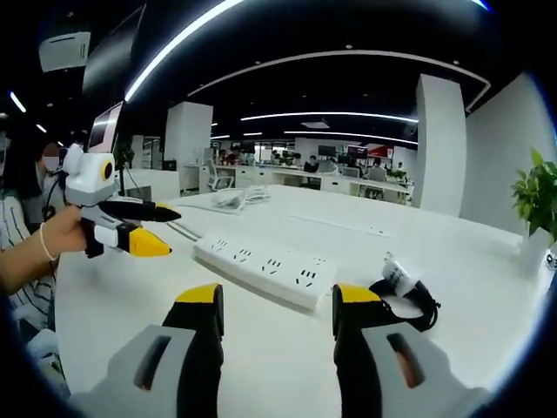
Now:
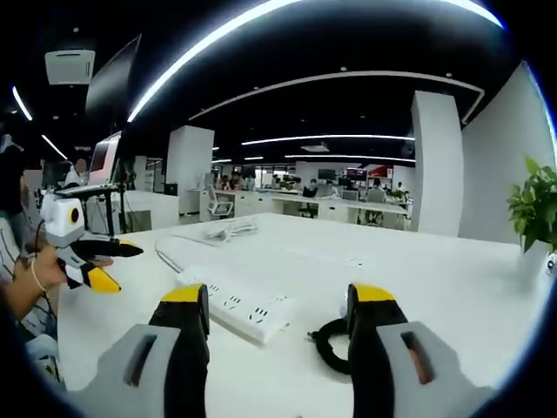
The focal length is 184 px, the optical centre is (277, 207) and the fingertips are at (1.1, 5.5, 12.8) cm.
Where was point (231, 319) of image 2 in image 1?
[272, 285]
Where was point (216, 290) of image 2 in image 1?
[248, 254]
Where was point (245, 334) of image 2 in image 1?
[291, 302]
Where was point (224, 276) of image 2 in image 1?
[248, 241]
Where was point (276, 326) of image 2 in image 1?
[325, 290]
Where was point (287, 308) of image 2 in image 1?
[332, 270]
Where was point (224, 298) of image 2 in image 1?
[259, 262]
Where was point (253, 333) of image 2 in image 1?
[300, 299]
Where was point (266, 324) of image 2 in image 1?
[316, 288]
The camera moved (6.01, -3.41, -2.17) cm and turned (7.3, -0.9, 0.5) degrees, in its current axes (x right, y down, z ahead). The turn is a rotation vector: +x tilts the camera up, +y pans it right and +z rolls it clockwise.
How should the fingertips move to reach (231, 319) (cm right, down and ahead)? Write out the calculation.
Match in image 1: (272, 285)
Lens distortion: too large to triangulate
Depth ≈ 20.1 cm
Right of the camera ≈ -6.1 cm
Down from the camera ≈ 14.6 cm
From the fingertips = (right, down, depth) − fingertips = (-6.1, 14.6, 20.1) − (1.1, 5.5, 12.8) = (-7.2, 9.1, 7.3) cm
Between the fingers? no
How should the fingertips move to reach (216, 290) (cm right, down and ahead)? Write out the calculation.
Match in image 1: (248, 254)
Lens distortion: too large to triangulate
Depth ≈ 25.1 cm
Right of the camera ≈ -9.5 cm
Down from the camera ≈ 12.8 cm
From the fingertips = (right, down, depth) − fingertips = (-9.5, 12.8, 25.1) − (1.1, 5.5, 12.8) = (-10.6, 7.3, 12.3) cm
Between the fingers? no
